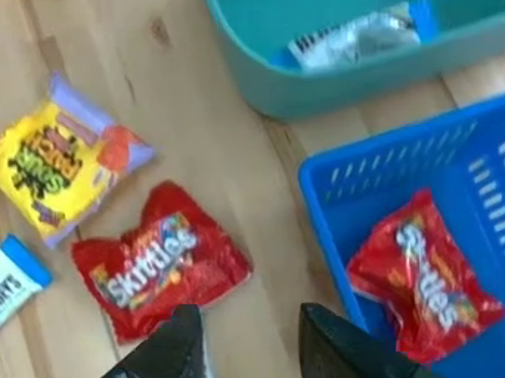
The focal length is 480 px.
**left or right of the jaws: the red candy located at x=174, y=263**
left

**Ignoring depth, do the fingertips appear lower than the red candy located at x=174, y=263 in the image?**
yes

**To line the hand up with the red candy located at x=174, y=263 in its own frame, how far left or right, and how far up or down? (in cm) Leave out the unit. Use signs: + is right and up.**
[-3, -4]

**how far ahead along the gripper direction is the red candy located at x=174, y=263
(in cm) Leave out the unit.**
13

